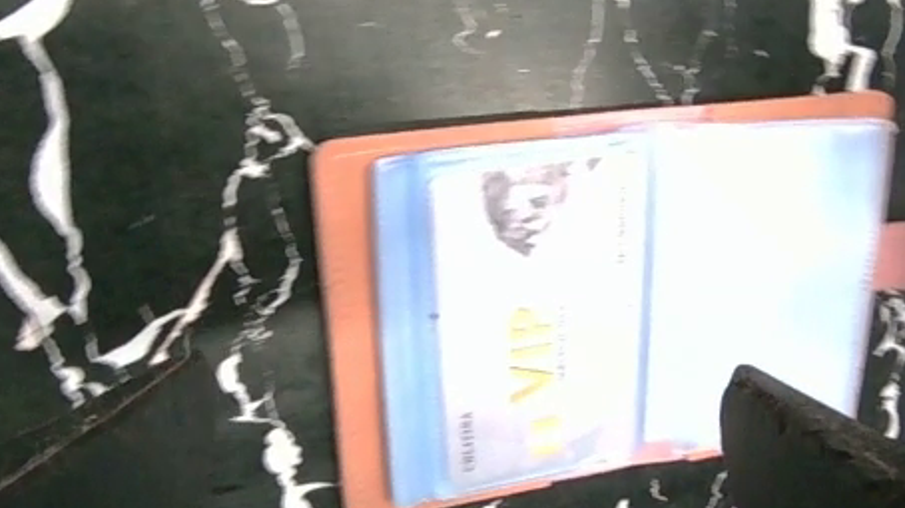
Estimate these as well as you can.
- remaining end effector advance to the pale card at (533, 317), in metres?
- 0.049 metres.
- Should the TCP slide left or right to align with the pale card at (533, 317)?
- Right.
